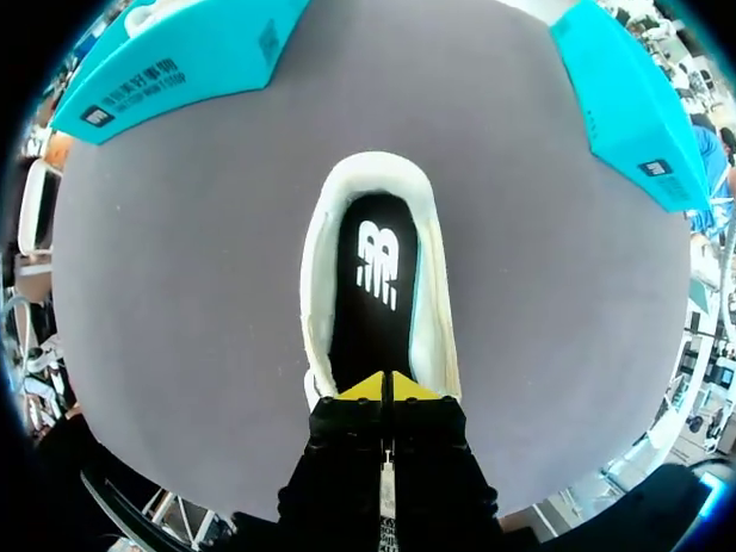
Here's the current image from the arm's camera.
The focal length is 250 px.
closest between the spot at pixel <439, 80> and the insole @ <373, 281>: the insole @ <373, 281>
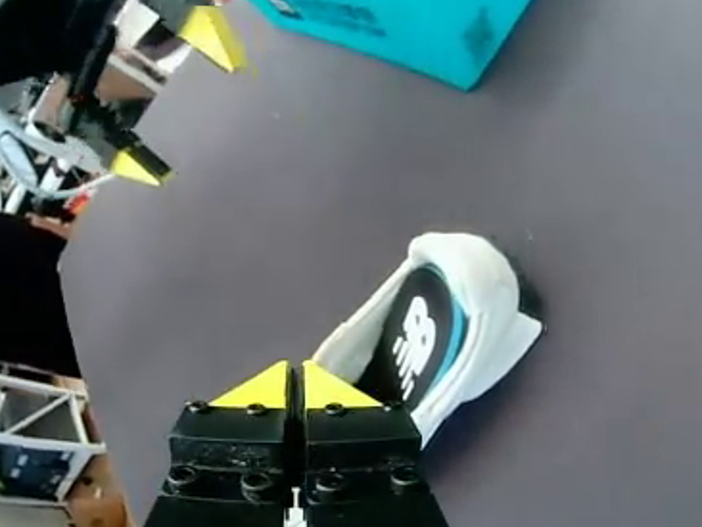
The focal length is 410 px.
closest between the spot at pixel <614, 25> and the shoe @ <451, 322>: the shoe @ <451, 322>
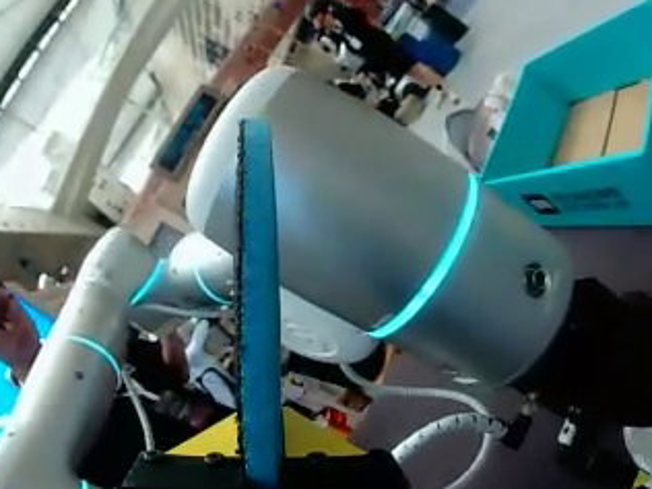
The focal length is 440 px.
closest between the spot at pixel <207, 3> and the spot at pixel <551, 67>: the spot at pixel <551, 67>
